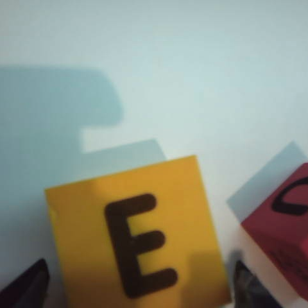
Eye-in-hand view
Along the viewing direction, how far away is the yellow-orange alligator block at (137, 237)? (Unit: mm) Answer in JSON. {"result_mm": 93}
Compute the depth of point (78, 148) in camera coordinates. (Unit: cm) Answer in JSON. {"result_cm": 14.3}
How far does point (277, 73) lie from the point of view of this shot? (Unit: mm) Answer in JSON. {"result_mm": 160}
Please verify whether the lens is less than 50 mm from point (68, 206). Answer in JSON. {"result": false}
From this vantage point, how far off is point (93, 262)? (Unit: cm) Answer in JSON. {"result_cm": 9.1}
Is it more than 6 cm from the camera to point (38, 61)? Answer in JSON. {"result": true}
